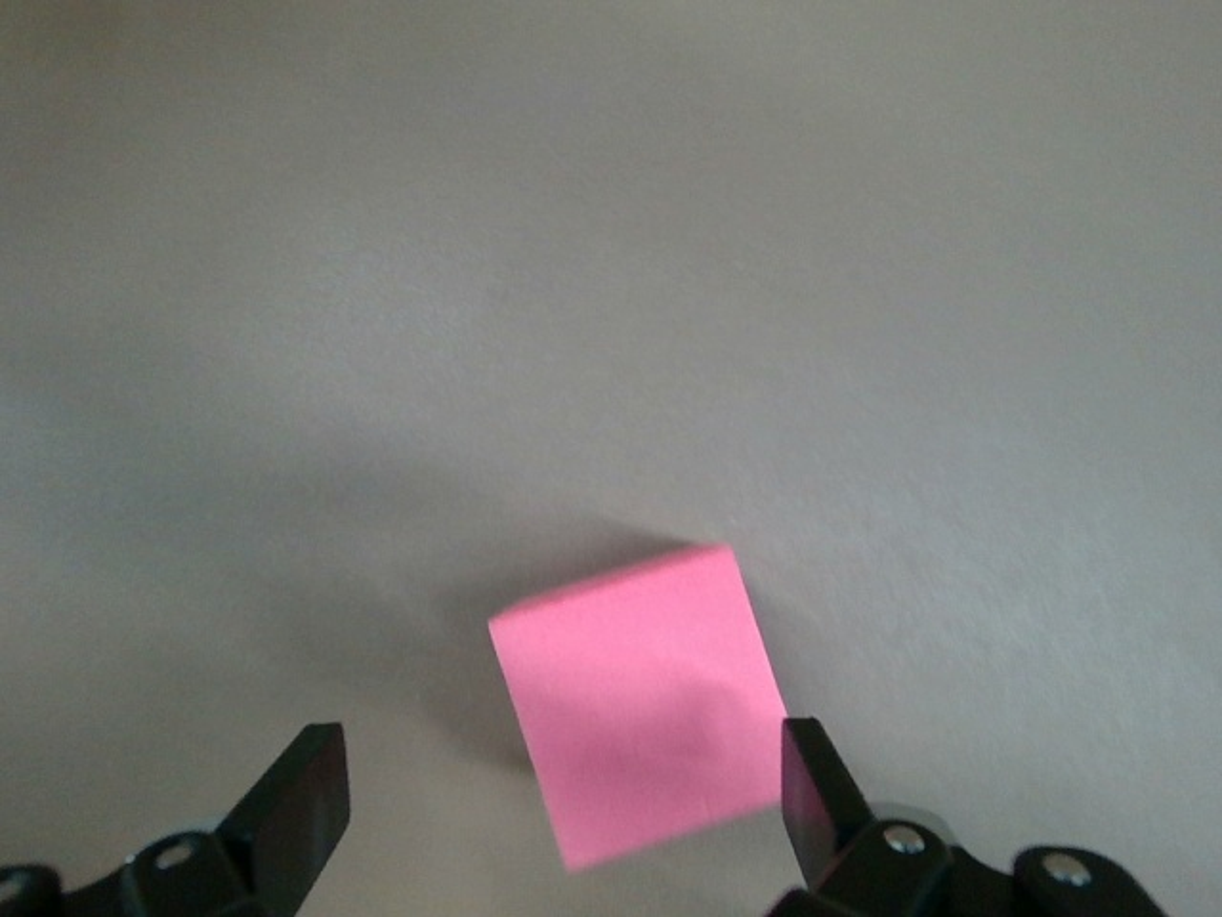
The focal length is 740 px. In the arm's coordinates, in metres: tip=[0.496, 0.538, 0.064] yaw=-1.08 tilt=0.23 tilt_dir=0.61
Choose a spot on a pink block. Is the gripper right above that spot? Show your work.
Pink block: pixel (638, 673)
Going straight down, the gripper lands at: (569, 723)
Gap right in the picture ≈ 0.016 m
Gap up in the picture ≈ 0.011 m
Picture right, in the arm's axes = (cos(yaw), sin(yaw)) = (cos(-1.08), sin(-1.08)) = (0.471, -0.882)
Picture up, in the arm's axes = (-sin(yaw), cos(yaw)) = (0.882, 0.471)
Move = gap right × picture right + gap up × picture up = 0.016 × (0.471, -0.882) + 0.011 × (0.882, 0.471) = (0.017, -0.009) m
New position = tip + move = (0.496, 0.538) + (0.017, -0.009) = (0.513, 0.529) m
Distance to move = √(0.017² + (-0.009)²) = 0.019 m
Lined up (within 0.02 m)? 0.019 < 0.02, so yes
